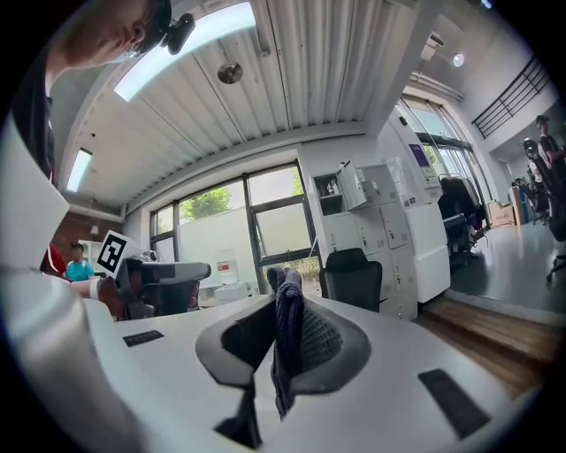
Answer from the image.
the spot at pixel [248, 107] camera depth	1.35m
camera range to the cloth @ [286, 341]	0.09m
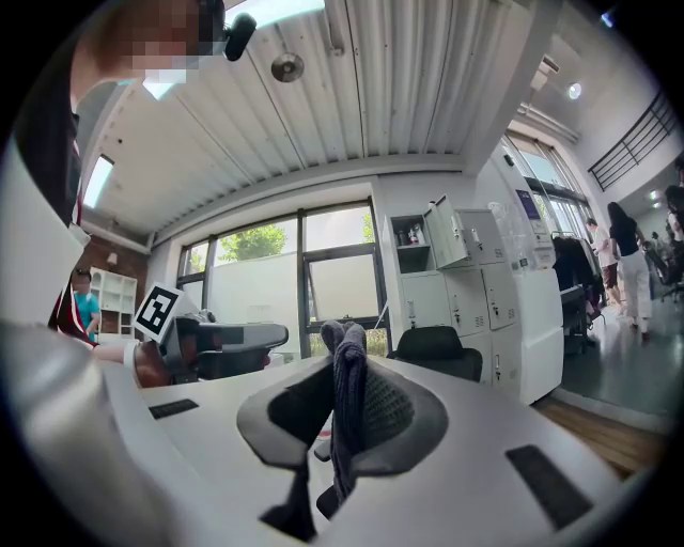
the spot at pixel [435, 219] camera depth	0.99m
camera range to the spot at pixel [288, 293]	1.93m
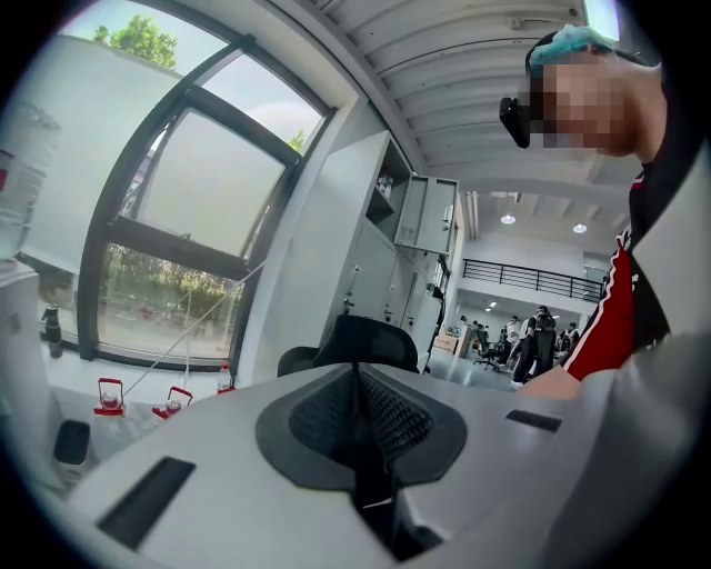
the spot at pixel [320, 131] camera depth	1.04m
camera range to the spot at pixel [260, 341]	0.78m
